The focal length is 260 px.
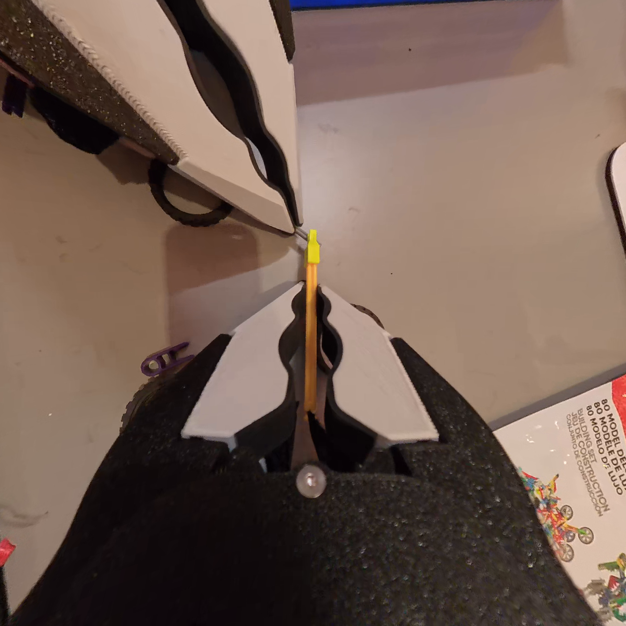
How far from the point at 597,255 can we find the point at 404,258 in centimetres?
16.0

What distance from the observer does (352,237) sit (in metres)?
0.16

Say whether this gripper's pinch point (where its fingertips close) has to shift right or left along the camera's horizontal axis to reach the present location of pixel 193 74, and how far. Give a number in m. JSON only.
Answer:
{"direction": "left", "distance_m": 0.038}

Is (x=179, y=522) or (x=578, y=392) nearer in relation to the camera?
(x=179, y=522)

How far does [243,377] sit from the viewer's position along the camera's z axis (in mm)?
79

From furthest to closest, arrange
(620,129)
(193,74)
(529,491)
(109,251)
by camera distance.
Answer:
(620,129) → (529,491) → (109,251) → (193,74)

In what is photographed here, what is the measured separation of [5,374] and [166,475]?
0.13 m

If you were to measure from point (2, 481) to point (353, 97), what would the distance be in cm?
28.0

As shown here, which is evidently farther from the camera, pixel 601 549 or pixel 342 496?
pixel 601 549

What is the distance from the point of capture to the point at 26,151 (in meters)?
0.13

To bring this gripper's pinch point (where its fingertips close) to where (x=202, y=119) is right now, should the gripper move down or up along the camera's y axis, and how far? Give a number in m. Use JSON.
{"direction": "up", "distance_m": 0.050}

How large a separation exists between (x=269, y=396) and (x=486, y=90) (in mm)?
259

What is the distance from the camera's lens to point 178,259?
14.4 cm

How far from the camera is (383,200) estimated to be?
0.556ft

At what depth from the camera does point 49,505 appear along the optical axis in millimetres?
124

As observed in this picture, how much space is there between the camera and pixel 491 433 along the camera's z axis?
65 millimetres

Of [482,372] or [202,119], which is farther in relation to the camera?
[482,372]

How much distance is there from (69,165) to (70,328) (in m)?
0.08

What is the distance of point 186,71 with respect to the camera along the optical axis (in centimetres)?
8.0

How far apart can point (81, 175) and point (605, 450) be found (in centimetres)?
36.5

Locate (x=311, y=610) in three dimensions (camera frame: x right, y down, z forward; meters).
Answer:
(0.000, 0.042, 0.037)

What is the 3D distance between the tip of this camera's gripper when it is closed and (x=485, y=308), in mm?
120

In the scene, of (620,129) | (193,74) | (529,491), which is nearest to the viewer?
(193,74)

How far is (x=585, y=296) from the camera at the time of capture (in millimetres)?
195

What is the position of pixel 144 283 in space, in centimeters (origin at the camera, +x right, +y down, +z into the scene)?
(-9.0, -1.6, 13.9)

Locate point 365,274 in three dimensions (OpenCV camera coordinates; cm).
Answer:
(3.3, -2.4, 16.4)

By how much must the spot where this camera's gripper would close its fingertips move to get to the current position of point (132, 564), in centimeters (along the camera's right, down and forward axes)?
(-2.9, 5.4, -11.1)
